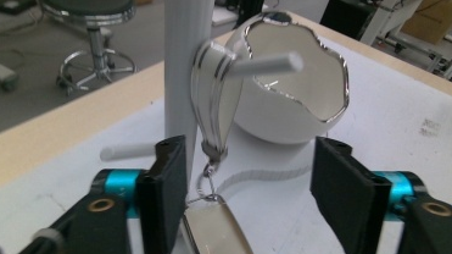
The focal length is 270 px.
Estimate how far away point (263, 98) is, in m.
0.216
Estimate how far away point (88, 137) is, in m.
0.282
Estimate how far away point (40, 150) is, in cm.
26.2
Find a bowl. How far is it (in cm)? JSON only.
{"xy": [295, 88], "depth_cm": 30.2}
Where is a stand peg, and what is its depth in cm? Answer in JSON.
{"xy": [268, 64], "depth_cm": 9.9}
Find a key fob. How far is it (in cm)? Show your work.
Location: (218, 244)
Endpoints: (197, 253), (241, 231)
Apparent span = sqrt((241 - 197)^2 + (253 - 231)^2) = 49 px
Physical span ≈ 3.7 cm
Distance from the camera = focal length * physical span / apparent span = 270 * 3.7 / 49 = 20.4 cm
